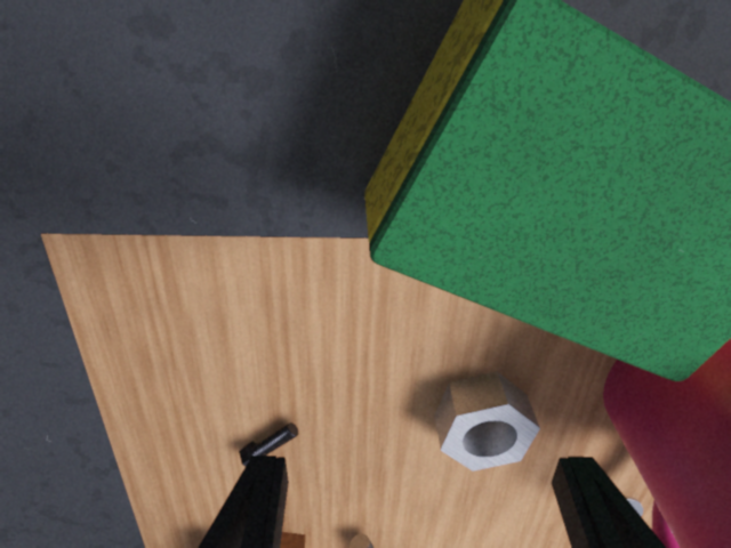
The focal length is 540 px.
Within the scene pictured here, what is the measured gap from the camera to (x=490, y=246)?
0.128 metres

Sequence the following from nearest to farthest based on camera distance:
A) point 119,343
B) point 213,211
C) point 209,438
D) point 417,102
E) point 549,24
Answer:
point 549,24 → point 417,102 → point 213,211 → point 119,343 → point 209,438

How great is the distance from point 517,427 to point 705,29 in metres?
0.135

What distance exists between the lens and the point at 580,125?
0.113m

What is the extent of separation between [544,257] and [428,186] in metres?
0.035

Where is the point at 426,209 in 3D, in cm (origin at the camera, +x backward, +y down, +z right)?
(-12.2, -1.5, 1.4)

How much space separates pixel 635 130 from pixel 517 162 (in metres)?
0.025

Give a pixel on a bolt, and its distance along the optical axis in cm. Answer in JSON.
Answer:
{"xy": [268, 443], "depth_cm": 21.0}

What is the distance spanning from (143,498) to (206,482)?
1.21 inches

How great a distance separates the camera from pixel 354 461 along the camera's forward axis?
0.747 feet

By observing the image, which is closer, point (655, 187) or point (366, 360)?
point (655, 187)

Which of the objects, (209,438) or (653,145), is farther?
(209,438)

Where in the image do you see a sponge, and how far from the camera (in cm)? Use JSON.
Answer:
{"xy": [564, 186], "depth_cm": 12.0}

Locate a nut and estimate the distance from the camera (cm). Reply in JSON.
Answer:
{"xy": [488, 436], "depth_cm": 21.0}

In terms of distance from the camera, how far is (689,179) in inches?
4.74

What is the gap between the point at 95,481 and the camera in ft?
0.753

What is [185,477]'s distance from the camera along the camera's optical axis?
9.05 inches

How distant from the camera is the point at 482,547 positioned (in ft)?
0.876

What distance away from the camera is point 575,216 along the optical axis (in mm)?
124

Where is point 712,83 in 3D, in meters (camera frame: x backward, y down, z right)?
(-0.146, -0.052, 0.095)
